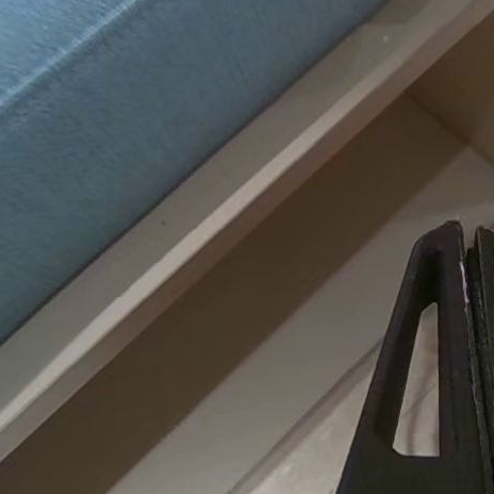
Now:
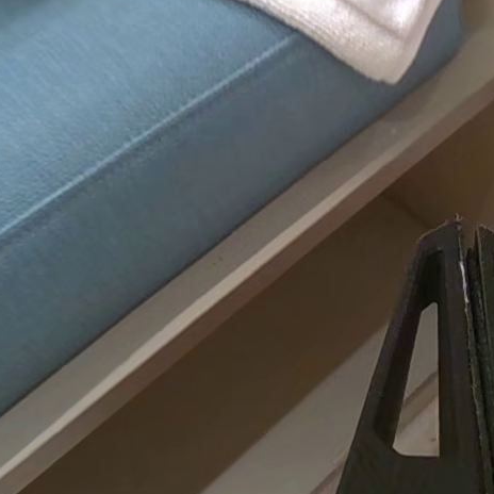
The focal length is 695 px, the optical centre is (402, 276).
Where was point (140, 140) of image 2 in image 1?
[19, 92]
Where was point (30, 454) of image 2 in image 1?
out of view
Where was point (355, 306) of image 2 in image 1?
[348, 207]
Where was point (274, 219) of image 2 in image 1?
[231, 167]
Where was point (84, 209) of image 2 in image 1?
out of view
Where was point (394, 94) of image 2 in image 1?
out of view
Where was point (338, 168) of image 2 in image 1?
[313, 94]
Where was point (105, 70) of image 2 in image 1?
out of view
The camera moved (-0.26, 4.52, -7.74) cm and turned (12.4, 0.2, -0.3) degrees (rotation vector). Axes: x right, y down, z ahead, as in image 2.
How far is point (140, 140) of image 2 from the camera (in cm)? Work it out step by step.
Match in image 1: (19, 92)
Lens distortion: small
Corrected for the turn = (19, 92) rotated by (-12.4, -0.2, 0.3) degrees = (29, 244)
Shift in x = 29 - 140 = -111 px
Pixels from centre = 29 - 402 = -373 px
Depth = (focal length * move right - pixels from centre * move ahead) / shift = (695 * (-0.26) - (-373) * (-7.74)) / (-111) = (-180.7 - 2887.02) / (-111) = -3067.72 / (-111) = 27.6 cm
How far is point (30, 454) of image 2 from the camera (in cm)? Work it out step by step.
Match in image 1: out of view, so can't triangulate
Depth ≈ 29.6 cm
